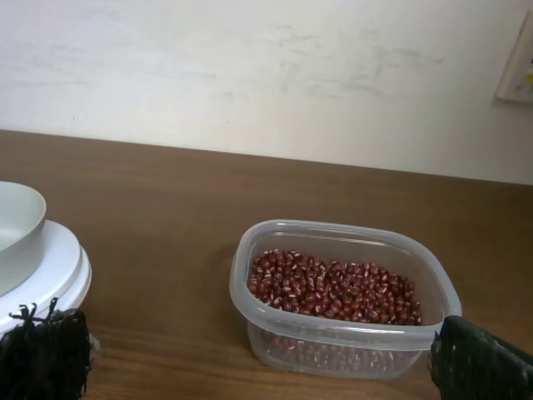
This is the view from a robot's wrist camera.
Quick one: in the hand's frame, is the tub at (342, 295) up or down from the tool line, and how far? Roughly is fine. Down by 11 cm.
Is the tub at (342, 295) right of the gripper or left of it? Right.
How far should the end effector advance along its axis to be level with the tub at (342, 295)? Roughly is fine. 15 cm.
